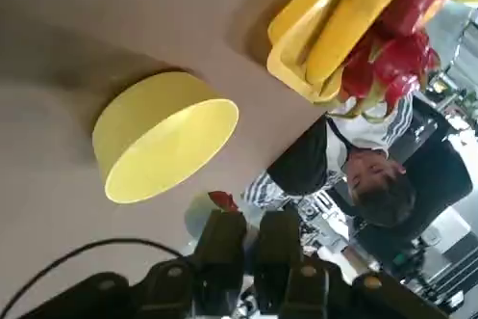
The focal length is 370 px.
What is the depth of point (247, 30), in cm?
32.1
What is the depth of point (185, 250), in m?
0.78
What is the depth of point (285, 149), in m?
0.72
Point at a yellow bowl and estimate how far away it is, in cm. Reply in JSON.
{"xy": [152, 154], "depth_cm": 32.9}
